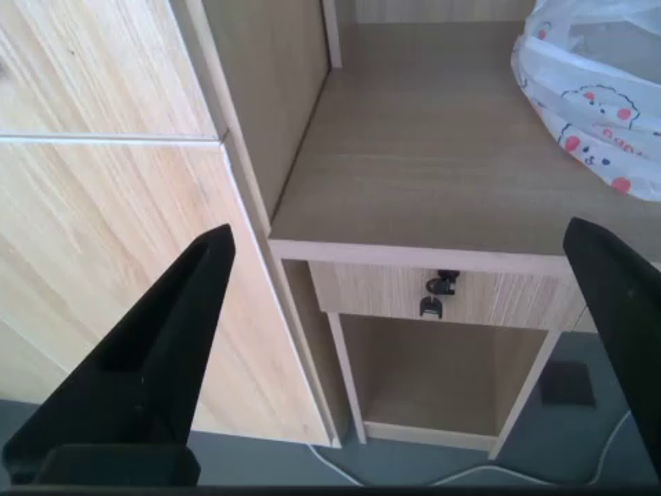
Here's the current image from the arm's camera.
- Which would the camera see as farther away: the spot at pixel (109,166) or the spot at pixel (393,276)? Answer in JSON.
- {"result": "spot at pixel (393,276)"}
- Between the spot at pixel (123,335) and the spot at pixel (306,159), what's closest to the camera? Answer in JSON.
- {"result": "spot at pixel (123,335)"}
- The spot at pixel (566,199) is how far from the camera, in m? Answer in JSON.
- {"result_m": 0.423}
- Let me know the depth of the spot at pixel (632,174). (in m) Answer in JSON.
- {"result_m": 0.400}
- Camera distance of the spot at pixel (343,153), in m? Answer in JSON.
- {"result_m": 0.495}
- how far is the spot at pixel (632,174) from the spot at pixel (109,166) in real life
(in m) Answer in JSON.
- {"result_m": 0.465}
